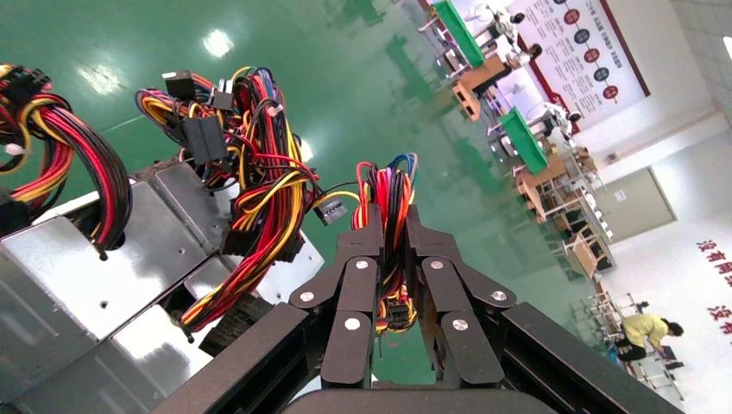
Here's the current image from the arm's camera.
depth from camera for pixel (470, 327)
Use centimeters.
8.6 centimeters
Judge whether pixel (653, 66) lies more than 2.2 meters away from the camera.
yes
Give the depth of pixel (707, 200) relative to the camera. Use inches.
202.2 inches
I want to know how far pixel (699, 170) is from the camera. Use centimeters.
511.3 centimeters
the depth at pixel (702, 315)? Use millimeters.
4432 millimeters
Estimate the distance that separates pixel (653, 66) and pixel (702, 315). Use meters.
3.204 meters
